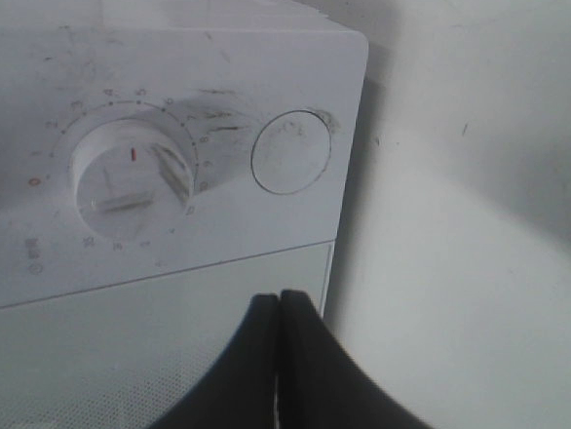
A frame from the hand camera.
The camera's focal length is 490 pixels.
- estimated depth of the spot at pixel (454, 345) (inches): 8
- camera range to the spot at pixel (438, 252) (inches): 8
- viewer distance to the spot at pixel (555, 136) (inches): 6
